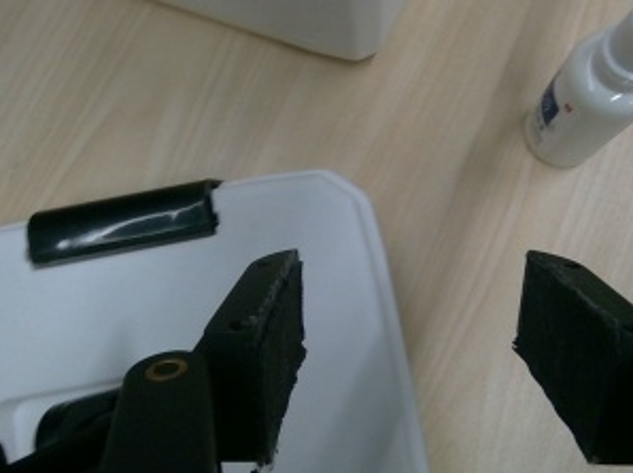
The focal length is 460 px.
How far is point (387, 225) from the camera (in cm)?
19.1
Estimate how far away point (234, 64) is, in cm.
20.2
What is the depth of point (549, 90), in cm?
16.2
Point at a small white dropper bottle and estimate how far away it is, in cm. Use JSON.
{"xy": [608, 88], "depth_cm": 13.8}
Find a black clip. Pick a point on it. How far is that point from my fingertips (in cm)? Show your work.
Where the fingertips would meet: at (411, 285), depth: about 11.4 cm
Black clip: at (122, 219), depth: about 16.4 cm
Ahead = object depth - fingertip depth = 16.4 - 11.4 = 5.0 cm
Right of the fingertips: about -9.9 cm
Down from the fingertips: about -2.0 cm
Straight-line distance = sqrt(ahead^2 + right^2 + down^2) = sqrt(5.0^2 + (-9.9)^2 + (-2.0)^2) = 11.3 cm
